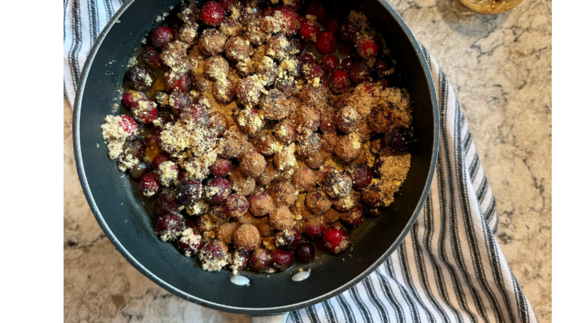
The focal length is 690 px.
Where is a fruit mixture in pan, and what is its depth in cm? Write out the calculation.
Location: (260, 128)
Opposite edges: (105, 138), (409, 119)
Size in pixels = sqrt((409 - 105)**2 + (138 - 119)**2) = 305 px
True size ~ 20.5 cm
Depth = focal length * true size / size in pixels = 690 * 20.5 / 305 = 46.4 cm
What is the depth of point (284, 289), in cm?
46.5
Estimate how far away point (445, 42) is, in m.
0.498
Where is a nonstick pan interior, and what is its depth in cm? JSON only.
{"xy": [133, 211], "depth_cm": 46.7}
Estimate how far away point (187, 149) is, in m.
0.458
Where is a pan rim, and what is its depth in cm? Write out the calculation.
Location: (81, 154)
Opposite edges: (81, 183), (432, 79)
Size in pixels = sqrt((432 - 81)**2 + (183 - 79)**2) = 366 px
True size ~ 22.6 cm
Depth = focal length * true size / size in pixels = 690 * 22.6 / 366 = 42.6 cm
